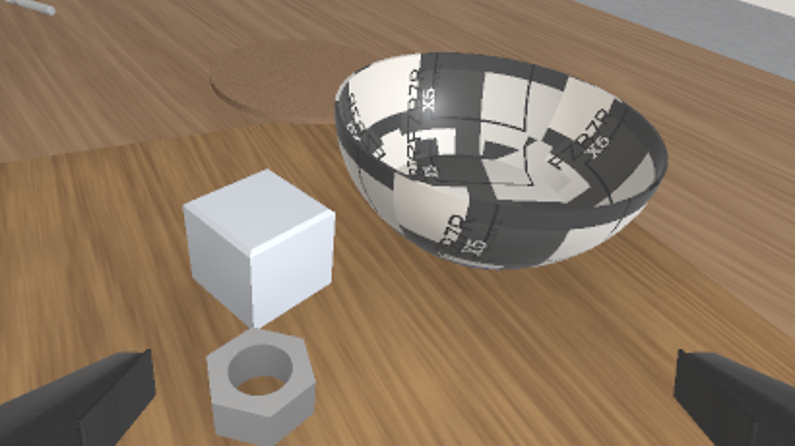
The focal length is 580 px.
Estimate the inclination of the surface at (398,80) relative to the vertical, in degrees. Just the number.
13
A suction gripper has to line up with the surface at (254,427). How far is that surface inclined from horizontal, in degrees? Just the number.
90
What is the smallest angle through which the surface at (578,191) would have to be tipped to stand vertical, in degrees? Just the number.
42
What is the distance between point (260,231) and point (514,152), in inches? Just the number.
5.7
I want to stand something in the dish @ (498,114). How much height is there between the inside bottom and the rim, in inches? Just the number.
1.6
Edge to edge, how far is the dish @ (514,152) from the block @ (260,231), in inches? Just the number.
0.7
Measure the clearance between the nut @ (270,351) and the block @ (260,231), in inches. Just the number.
0.4
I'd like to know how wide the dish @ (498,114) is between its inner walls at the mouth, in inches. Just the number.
4.7
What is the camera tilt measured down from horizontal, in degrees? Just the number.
37
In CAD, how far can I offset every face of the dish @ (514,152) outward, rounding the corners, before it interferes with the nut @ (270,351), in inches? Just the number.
2.0
